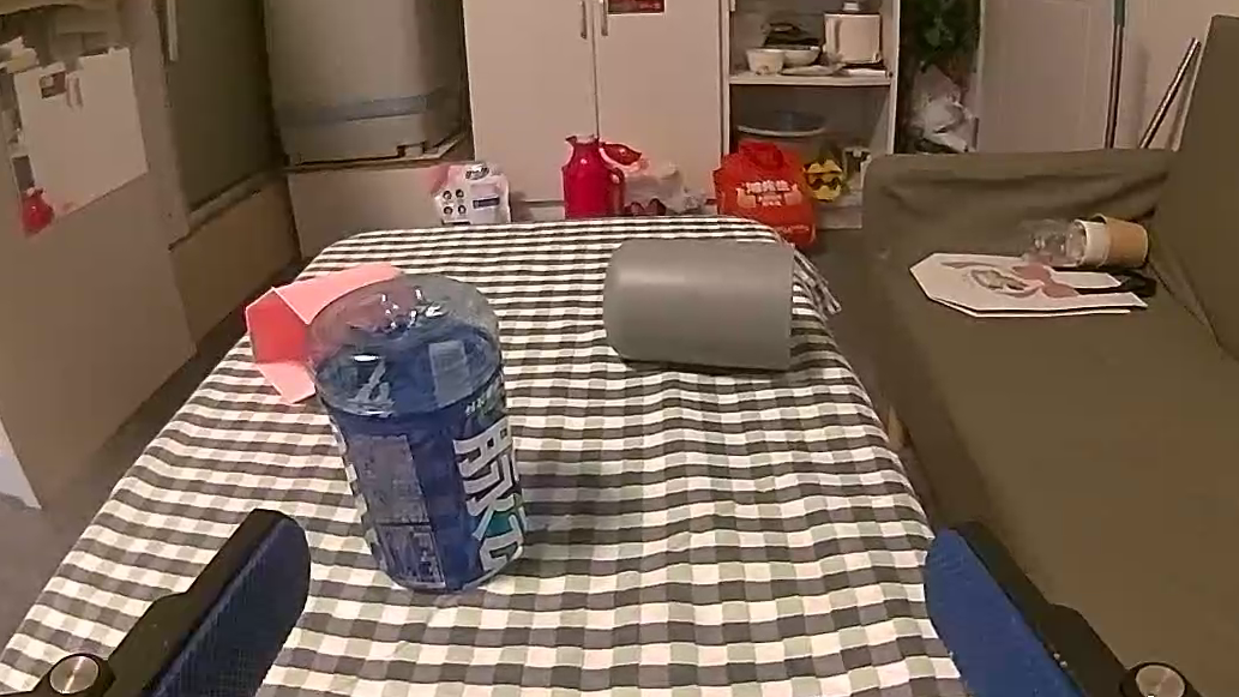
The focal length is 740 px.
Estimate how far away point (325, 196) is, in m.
2.00
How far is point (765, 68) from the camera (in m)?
1.98
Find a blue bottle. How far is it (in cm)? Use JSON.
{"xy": [404, 358], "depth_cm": 24.1}
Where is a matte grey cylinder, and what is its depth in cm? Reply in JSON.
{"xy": [691, 304], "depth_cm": 38.9}
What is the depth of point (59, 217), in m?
1.08
